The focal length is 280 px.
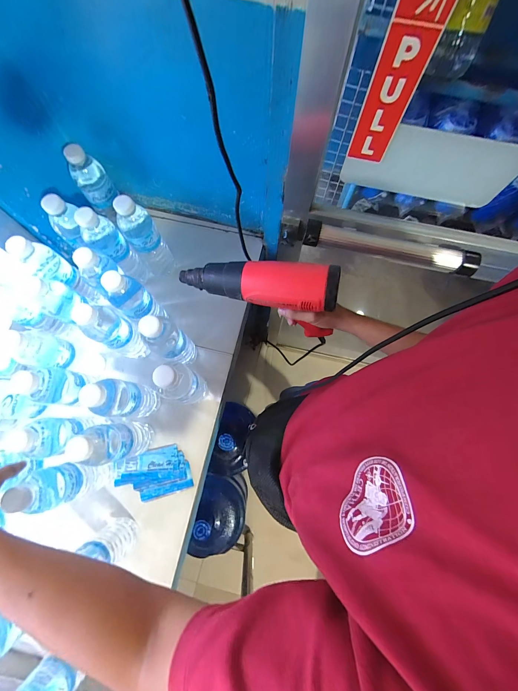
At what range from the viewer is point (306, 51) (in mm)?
318

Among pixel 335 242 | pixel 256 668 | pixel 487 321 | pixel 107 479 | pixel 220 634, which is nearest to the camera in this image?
pixel 256 668

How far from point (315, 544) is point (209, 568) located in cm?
127.8

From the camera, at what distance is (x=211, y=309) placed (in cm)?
65.0

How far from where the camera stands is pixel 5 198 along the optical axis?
1.531 feet

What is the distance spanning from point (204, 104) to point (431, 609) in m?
0.607

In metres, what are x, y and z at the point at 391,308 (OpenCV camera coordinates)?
(0.774, -0.218, 1.638)

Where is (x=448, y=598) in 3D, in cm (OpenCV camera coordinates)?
(10.0, 13.3, 14.7)

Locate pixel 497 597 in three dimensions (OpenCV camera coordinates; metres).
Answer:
(0.115, 0.121, 0.134)

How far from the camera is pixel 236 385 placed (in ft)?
4.592

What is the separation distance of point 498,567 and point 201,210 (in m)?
0.730

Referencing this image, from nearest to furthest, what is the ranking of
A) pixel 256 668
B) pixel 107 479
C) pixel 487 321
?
1. pixel 256 668
2. pixel 487 321
3. pixel 107 479

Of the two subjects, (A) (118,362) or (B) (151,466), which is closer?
(B) (151,466)

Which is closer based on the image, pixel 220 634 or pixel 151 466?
pixel 220 634

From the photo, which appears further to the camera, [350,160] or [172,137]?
[172,137]

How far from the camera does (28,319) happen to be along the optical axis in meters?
0.486

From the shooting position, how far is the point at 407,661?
0.444 feet

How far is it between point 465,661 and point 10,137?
0.768 metres

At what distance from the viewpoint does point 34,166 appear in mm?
501

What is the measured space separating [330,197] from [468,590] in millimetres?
513

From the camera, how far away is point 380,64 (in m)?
0.292

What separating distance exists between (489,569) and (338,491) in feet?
0.500

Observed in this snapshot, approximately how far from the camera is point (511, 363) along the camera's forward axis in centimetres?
19.2
